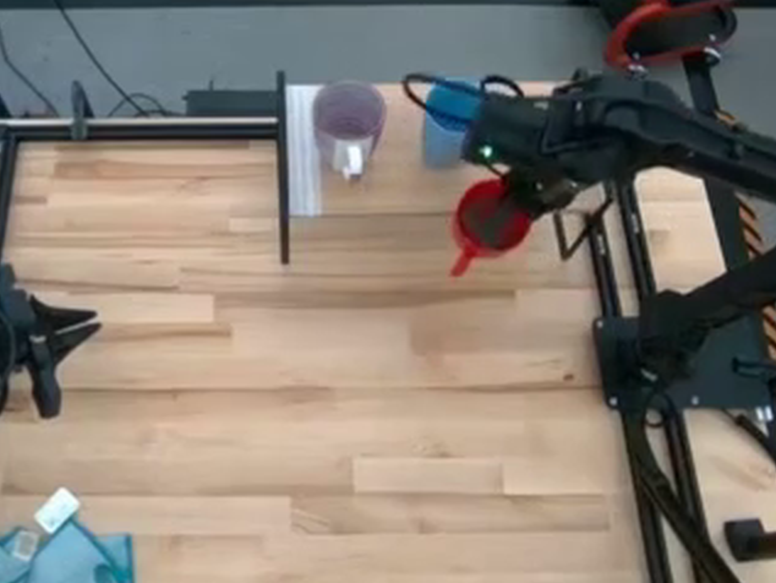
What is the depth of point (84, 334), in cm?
89.6
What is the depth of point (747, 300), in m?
0.79
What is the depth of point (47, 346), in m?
0.86
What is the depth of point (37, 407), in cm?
82.7
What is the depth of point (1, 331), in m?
0.81
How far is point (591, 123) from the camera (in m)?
0.63
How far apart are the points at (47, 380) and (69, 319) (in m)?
0.10
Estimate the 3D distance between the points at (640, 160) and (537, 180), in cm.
12.2
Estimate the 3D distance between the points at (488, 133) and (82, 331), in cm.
50.2
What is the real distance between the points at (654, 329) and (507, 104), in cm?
37.5
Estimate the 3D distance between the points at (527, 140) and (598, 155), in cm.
7.2
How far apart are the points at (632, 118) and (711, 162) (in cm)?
7.9
